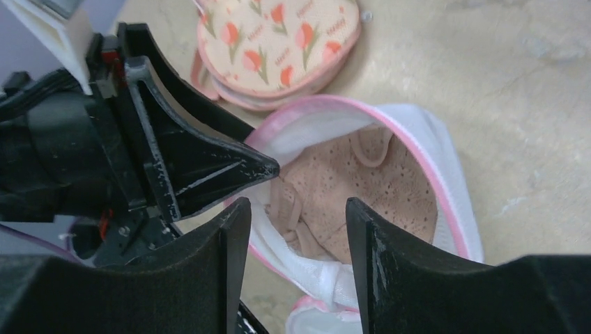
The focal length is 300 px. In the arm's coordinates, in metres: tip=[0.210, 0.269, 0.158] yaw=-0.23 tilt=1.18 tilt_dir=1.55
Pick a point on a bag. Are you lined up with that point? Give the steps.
Bag: at (276, 44)
Spot straight below the gripper: (373, 221)
Error right in the image ≈ -0.087 m
Error up in the image ≈ 0.193 m
Image right, in the arm's axes = (cos(yaw), sin(yaw)) = (cos(-0.23), sin(-0.23)) = (0.974, -0.228)
Image up, in the arm's axes = (-sin(yaw), cos(yaw)) = (0.228, 0.974)
Move = error right · image right + error up · image up = -0.087 · (0.974, -0.228) + 0.193 · (0.228, 0.974) = (-0.041, 0.208) m
Goal = tip + move = (0.210, 0.269) + (-0.041, 0.208) = (0.169, 0.477) m
Length of the move = √((-0.041)² + 0.208²) = 0.212 m
Lined up (within 0.02 m)? 0.212 ≥ 0.02, so no
